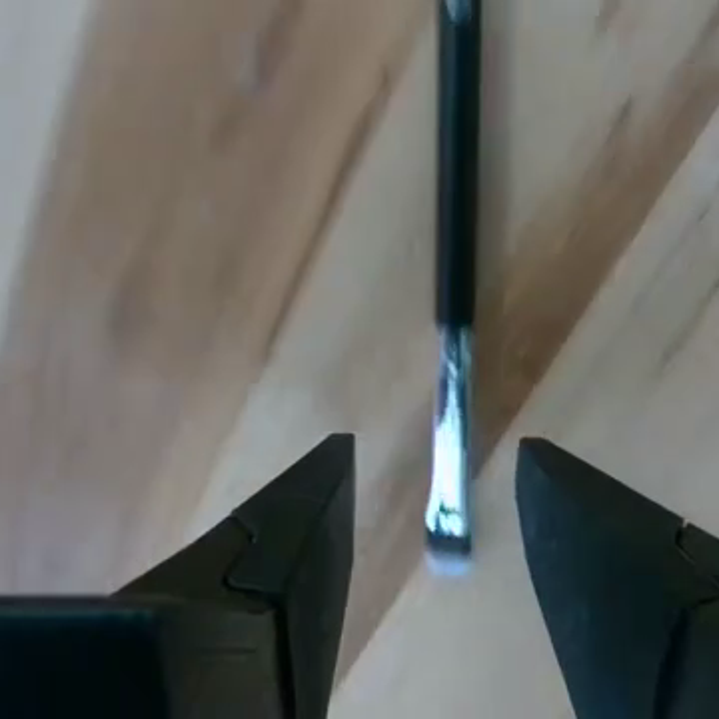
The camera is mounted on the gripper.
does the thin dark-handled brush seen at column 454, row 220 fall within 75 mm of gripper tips yes
